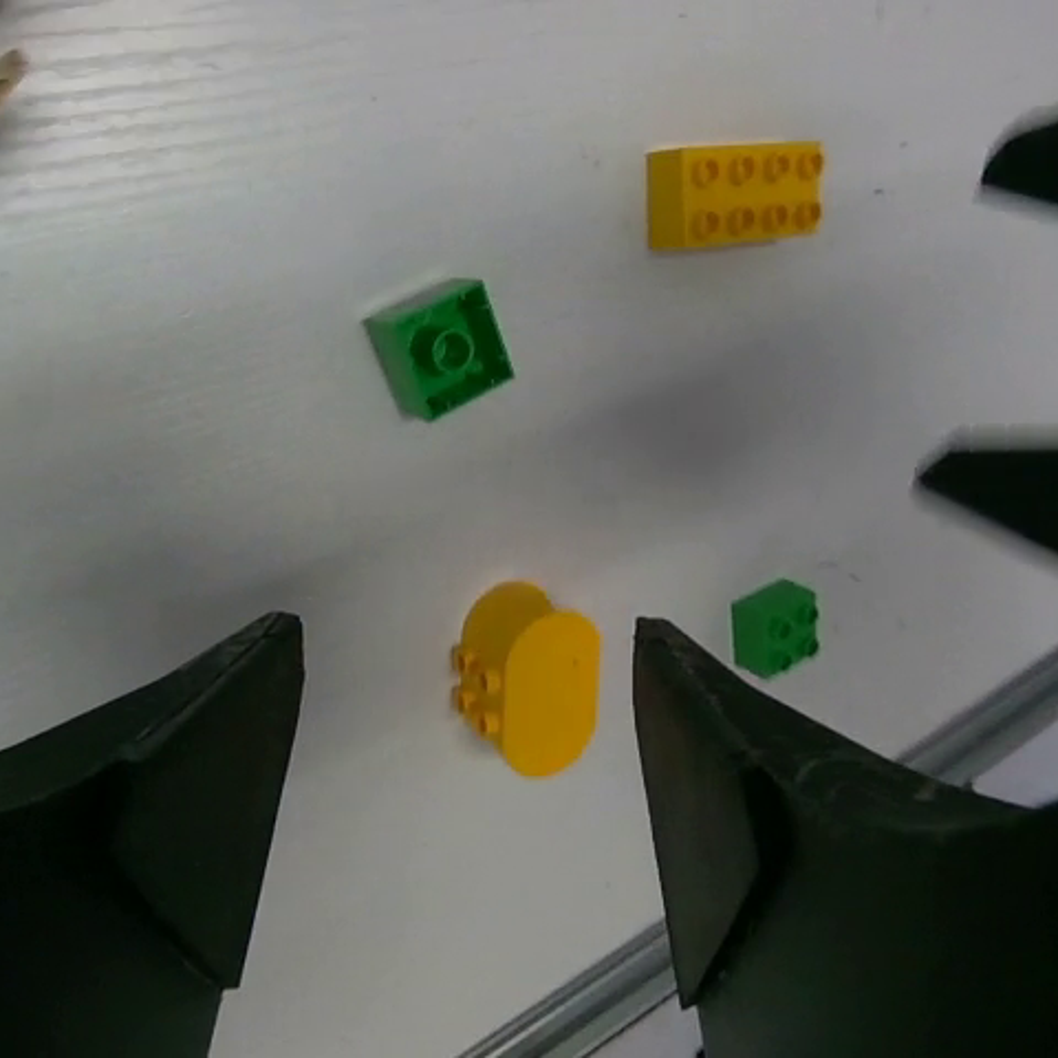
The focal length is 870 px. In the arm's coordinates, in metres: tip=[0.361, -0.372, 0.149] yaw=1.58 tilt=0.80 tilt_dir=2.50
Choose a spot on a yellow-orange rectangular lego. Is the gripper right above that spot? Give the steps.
Yellow-orange rectangular lego: pixel (735, 192)
Spot straight below the gripper: (249, 492)
Gap right in the picture ≈ 0.163 m
Gap up in the picture ≈ 0.089 m
Picture right, in the arm's axes = (cos(yaw), sin(yaw)) = (cos(1.58), sin(1.58)) = (-0.009, 1.000)
Picture up, in the arm's axes = (-sin(yaw), cos(yaw)) = (-1.000, -0.009)
Move = gap right × picture right + gap up × picture up = 0.163 × (-0.009, 1.000) + 0.089 × (-1.000, -0.009) = (-0.090, 0.162) m
New position = tip + move = (0.361, -0.372) + (-0.090, 0.162) = (0.271, -0.210) m
Distance to move = √((-0.090)² + 0.162²) = 0.185 m
Lined up (within 0.02 m)? 0.185 ≥ 0.02, so no
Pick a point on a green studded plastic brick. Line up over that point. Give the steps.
Green studded plastic brick: pixel (439, 347)
Spot straight below the gripper: (249, 492)
Gap right in the picture ≈ 0.053 m
Gap up in the picture ≈ 0.041 m
Picture right, in the arm's axes = (cos(yaw), sin(yaw)) = (cos(1.58), sin(1.58)) = (-0.009, 1.000)
Picture up, in the arm's axes = (-sin(yaw), cos(yaw)) = (-1.000, -0.009)
Move = gap right × picture right + gap up × picture up = 0.053 × (-0.009, 1.000) + 0.041 × (-1.000, -0.009) = (-0.041, 0.053) m
New position = tip + move = (0.361, -0.372) + (-0.041, 0.053) = (0.320, -0.319) m
Distance to move = √((-0.041)² + 0.053²) = 0.067 m
Already lined up (within 0.02 m)? 0.067 ≥ 0.02, so no
